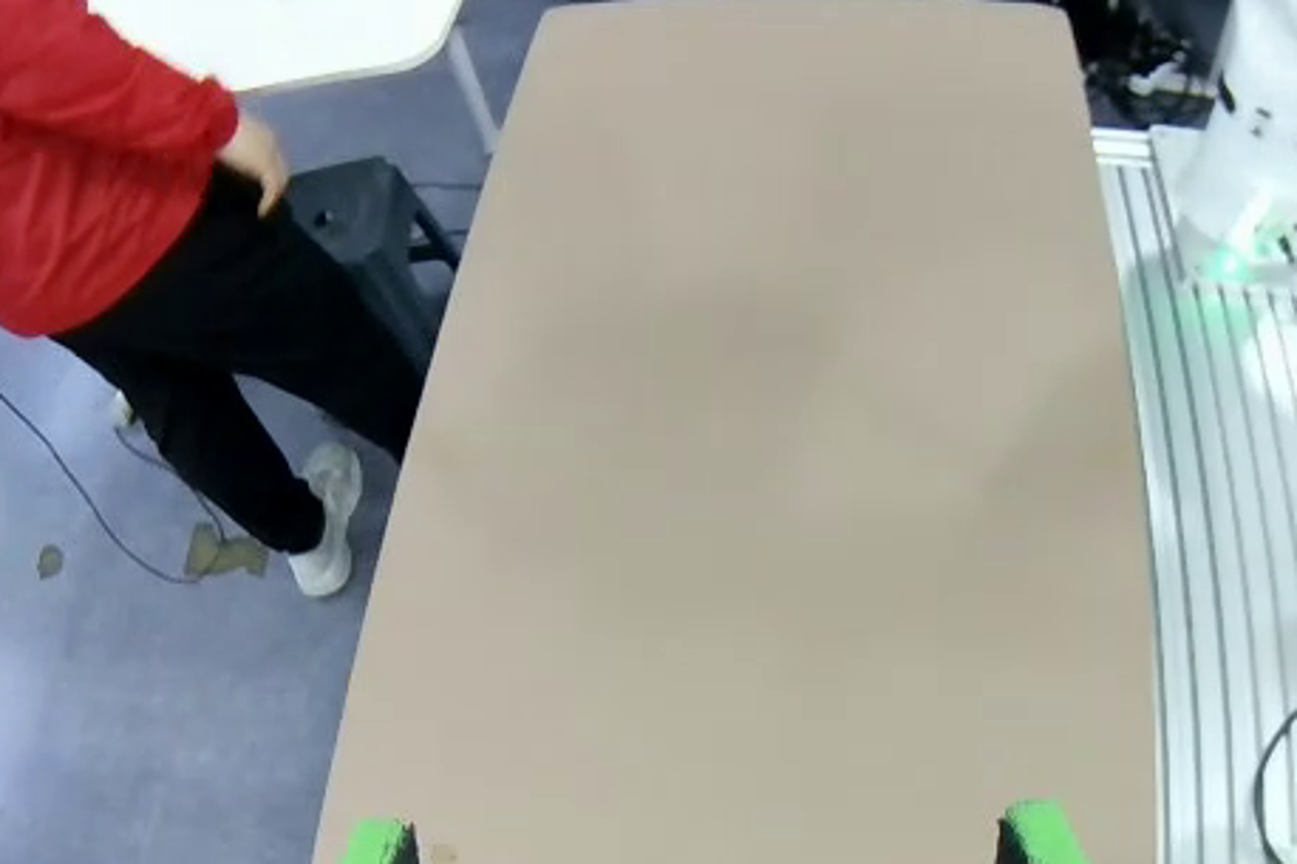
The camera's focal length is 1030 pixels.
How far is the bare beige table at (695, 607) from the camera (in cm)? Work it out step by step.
Actual span: about 60.0 cm
Edge pixels: (369, 607), (1151, 607)
Span in the image = 1151 - 369 = 782 px
Distance from the camera = focal length * actual span / span in the image = 1030 * 60.0 / 782 = 79.0 cm
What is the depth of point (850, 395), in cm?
81.4
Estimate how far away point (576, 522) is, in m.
0.794
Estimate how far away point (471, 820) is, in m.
0.705
